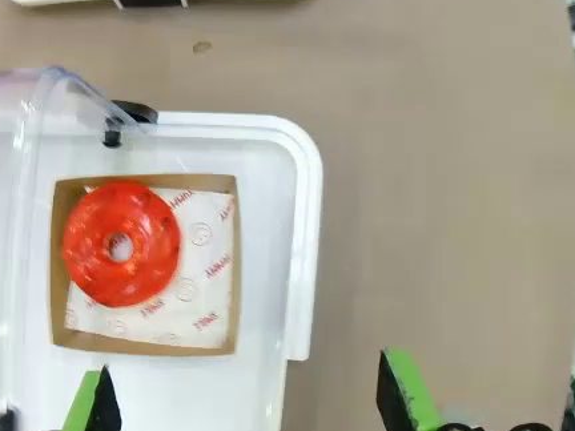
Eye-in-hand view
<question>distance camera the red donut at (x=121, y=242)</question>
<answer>337 mm</answer>
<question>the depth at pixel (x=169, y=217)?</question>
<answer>343 mm</answer>
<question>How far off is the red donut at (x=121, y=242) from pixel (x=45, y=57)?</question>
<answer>196 mm</answer>
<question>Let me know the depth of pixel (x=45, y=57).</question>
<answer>382 mm</answer>
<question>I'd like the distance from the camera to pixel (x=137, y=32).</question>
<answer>385 mm</answer>
